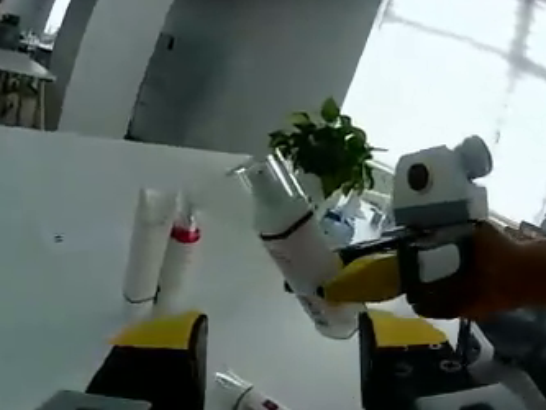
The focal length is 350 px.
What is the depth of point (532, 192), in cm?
198.1
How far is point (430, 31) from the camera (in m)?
2.391
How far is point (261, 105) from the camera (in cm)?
301.6
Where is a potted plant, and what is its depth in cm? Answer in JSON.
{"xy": [330, 150], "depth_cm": 110.0}
